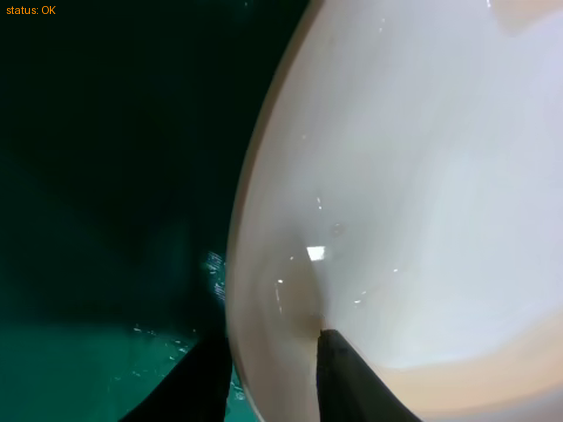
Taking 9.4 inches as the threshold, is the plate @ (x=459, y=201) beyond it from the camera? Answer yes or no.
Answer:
No.
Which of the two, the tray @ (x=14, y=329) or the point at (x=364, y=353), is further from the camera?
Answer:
The point at (x=364, y=353).
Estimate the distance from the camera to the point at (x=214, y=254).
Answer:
3.4 inches.
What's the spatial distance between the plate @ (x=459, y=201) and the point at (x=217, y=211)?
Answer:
2.4 inches.
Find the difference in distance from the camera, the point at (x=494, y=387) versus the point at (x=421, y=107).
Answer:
2.1 inches.
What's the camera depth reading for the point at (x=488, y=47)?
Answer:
3.2 inches.
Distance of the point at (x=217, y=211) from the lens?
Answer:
3.3 inches.
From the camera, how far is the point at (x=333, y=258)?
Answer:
3.6 inches.
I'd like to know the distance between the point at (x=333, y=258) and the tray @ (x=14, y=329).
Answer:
2.9 inches.
